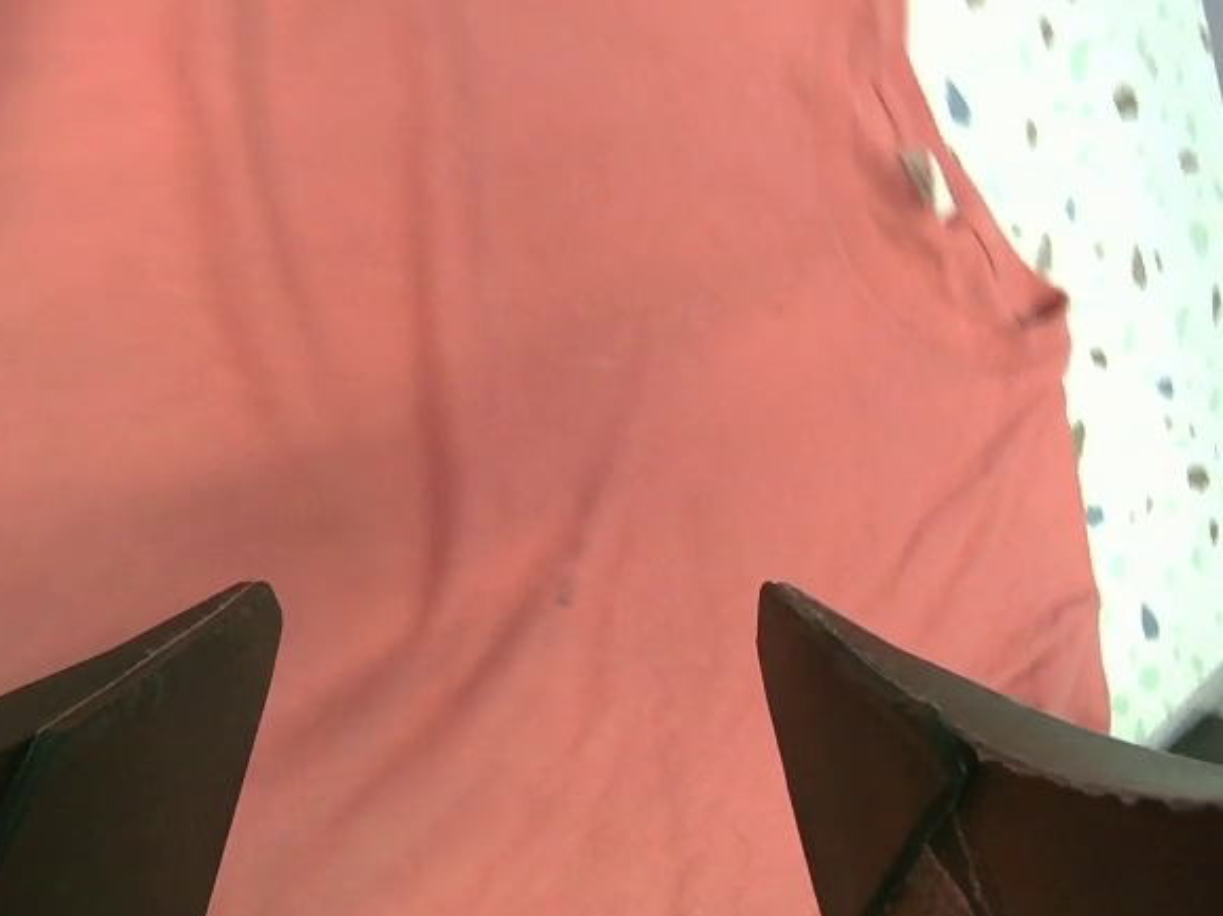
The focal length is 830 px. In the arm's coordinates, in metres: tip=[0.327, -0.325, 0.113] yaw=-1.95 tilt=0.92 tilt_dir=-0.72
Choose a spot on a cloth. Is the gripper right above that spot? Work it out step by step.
Cloth: pixel (510, 303)
Going straight down, the gripper lands at: (384, 550)
Gap right in the picture ≈ 0.038 m
Gap up in the picture ≈ 0.074 m
Picture right, in the arm's axes = (cos(yaw), sin(yaw)) = (cos(-1.95), sin(-1.95)) = (-0.370, -0.929)
Picture up, in the arm's axes = (-sin(yaw), cos(yaw)) = (0.929, -0.370)
Move = gap right × picture right + gap up × picture up = 0.038 × (-0.370, -0.929) + 0.074 × (0.929, -0.370) = (0.055, -0.063) m
Target = tip + move = (0.327, -0.325) + (0.055, -0.063) = (0.382, -0.388) m
Distance to move = √(0.055² + (-0.063)²) = 0.084 m
Lined up (within 0.02 m)? 0.084 ≥ 0.02, so no
